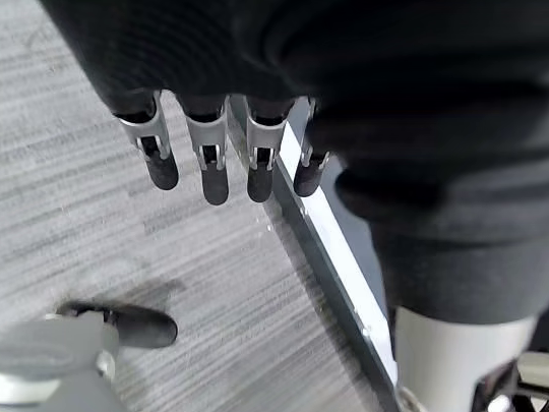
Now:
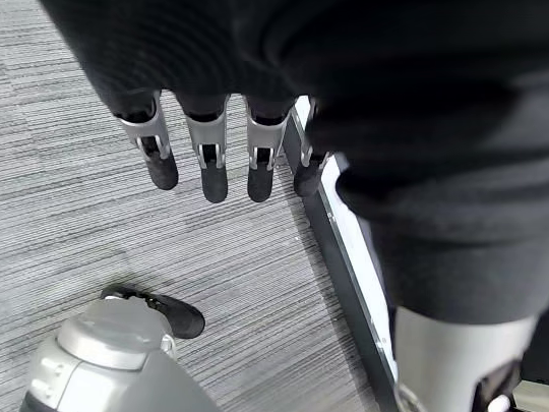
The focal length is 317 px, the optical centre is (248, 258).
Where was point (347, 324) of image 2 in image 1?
[332, 313]
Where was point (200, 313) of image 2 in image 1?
[172, 321]
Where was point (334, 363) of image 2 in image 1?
[324, 356]
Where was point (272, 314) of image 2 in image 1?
[252, 313]
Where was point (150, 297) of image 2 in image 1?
[111, 310]
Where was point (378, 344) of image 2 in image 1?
[364, 331]
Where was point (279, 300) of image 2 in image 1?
[257, 297]
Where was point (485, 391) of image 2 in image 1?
on the gripper
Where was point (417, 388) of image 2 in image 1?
on the gripper
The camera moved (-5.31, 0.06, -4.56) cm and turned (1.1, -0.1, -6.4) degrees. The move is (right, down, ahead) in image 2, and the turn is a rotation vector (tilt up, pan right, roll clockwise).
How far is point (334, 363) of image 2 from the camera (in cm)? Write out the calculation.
Same point in image 1: (324, 356)
Lens distortion: small
Corrected for the turn = (324, 356) rotated by (-1.1, 0.1, 6.4) degrees = (313, 371)
Parallax in x = 313 - 334 = -21 px
Pixels from centre = 313 - 248 = 65 px
Depth = (focal length * move right - pixels from centre * move ahead) / parallax = (317 * (-5.31) - 65 * (-4.56)) / (-21) = (-1683.27 - (-296.4)) / (-21) = -1386.87 / (-21) = 66.0 cm
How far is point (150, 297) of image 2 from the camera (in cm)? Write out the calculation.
Same point in image 1: (111, 310)
Lens distortion: small
Corrected for the turn = (111, 310) rotated by (-1.1, 0.1, 6.4) degrees = (106, 301)
Parallax in x = 106 - 150 = -44 px
Pixels from centre = 106 - 248 = -142 px
Depth = (focal length * move right - pixels from centre * move ahead) / parallax = (317 * (-5.31) - (-142) * (-4.56)) / (-44) = (-1683.27 - 647.52) / (-44) = -2330.79 / (-44) = 53.0 cm
